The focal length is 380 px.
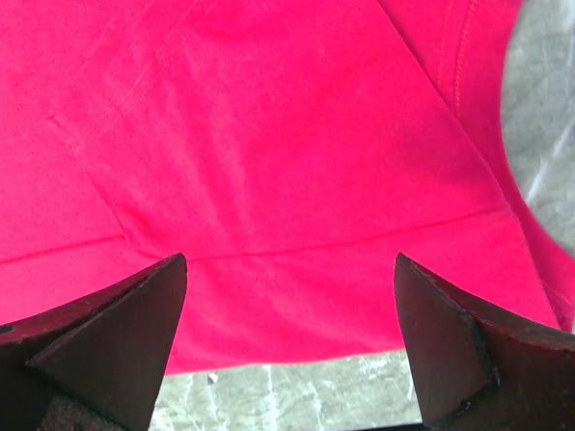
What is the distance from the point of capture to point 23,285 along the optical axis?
29.7cm

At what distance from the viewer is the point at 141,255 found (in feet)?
0.828

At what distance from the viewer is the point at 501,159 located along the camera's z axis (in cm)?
17.7

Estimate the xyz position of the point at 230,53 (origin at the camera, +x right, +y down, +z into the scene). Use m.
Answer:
(-0.028, -0.079, 0.185)

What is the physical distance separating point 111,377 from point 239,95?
0.468ft

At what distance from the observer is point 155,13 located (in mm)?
185

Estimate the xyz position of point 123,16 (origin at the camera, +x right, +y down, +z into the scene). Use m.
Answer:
(-0.082, -0.099, 0.190)

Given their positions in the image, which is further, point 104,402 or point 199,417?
point 199,417

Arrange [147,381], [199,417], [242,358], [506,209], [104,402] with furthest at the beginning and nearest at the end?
[199,417] > [242,358] > [506,209] > [147,381] > [104,402]

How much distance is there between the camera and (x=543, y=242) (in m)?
0.187

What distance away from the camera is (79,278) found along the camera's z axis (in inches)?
10.94

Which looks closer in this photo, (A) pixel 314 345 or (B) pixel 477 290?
(B) pixel 477 290

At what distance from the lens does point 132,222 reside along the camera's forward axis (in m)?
0.242

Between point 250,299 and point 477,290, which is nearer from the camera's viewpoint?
point 477,290

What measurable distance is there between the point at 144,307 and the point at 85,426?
34mm

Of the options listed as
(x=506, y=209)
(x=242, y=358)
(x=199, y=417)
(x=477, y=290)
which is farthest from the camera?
(x=199, y=417)

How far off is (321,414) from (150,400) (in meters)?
0.199

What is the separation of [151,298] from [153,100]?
12.8 cm

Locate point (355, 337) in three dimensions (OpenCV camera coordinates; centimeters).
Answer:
(4.2, 7.6, 23.4)

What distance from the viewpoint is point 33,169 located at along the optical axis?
0.247 meters

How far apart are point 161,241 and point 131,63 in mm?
105

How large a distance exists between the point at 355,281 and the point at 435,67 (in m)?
0.121

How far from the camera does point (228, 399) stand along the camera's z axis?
29.8cm
